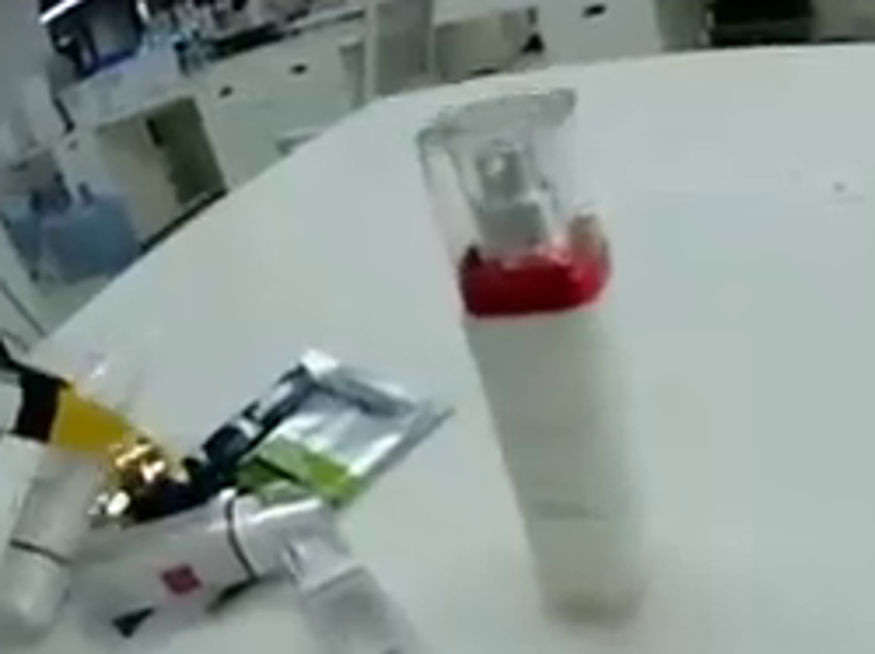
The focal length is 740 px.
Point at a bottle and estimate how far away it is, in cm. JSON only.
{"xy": [530, 243], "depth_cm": 17.9}
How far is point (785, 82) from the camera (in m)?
0.748
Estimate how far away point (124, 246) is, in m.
3.348
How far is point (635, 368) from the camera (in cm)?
35.9
